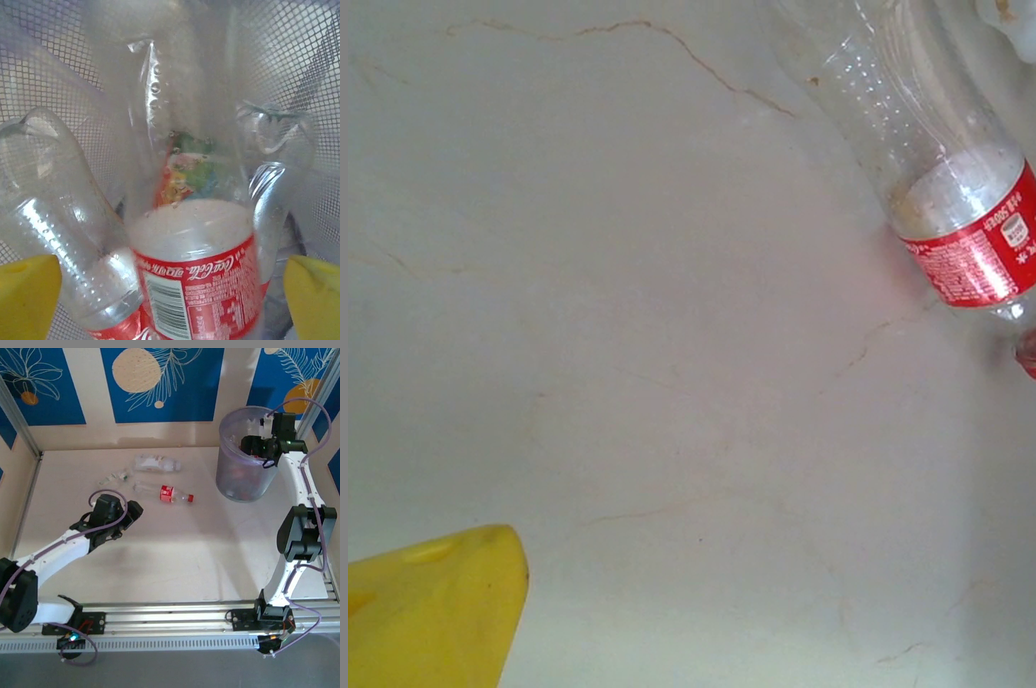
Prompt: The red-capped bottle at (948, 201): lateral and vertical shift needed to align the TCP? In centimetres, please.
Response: 6.6cm right, 2.6cm up.

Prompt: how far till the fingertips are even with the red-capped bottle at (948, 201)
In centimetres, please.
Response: Approximately 15.9cm.

